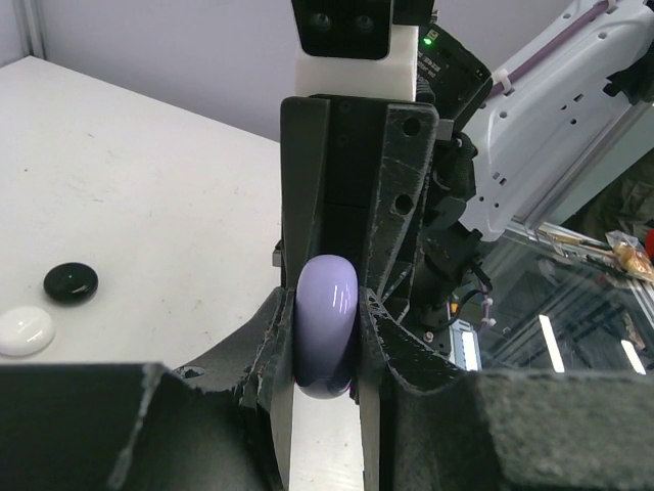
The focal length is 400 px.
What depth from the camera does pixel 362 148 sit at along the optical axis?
18.5 cm

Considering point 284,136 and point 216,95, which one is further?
point 216,95

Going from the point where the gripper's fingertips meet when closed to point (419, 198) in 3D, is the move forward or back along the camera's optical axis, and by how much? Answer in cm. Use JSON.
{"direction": "forward", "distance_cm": 3.9}

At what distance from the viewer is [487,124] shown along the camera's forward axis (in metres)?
0.33

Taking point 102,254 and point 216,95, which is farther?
point 216,95

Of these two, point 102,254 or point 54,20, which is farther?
point 54,20

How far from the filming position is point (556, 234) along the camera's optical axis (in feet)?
2.73

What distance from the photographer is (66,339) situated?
39.0 centimetres

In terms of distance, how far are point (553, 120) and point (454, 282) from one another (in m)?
0.23

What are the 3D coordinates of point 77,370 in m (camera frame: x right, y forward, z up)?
(-0.022, 0.034, -0.011)

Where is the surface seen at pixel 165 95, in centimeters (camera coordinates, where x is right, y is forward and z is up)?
(-31.5, 77.1, 29.8)

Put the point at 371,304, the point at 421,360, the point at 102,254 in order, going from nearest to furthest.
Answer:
the point at 421,360
the point at 371,304
the point at 102,254

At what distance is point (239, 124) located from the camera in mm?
788

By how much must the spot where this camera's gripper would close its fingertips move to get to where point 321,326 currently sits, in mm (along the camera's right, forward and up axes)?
(-2, -29, -5)

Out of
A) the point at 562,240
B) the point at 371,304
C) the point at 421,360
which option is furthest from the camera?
the point at 562,240

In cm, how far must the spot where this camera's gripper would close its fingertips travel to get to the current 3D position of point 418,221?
6.8

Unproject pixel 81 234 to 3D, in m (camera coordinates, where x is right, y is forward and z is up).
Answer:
(-0.297, 0.480, 0.018)

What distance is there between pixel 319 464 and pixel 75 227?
0.39 metres

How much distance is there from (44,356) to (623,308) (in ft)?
3.08

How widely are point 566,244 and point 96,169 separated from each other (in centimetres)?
86.7

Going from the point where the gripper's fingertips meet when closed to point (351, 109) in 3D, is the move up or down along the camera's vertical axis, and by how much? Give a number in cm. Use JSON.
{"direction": "up", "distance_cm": 8.1}

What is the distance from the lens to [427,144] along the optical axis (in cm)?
16.8

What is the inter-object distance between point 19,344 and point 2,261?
0.392 feet

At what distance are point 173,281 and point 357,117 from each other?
366 mm

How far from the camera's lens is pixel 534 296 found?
0.73 m

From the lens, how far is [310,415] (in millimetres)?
411

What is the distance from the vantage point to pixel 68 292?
1.337 feet
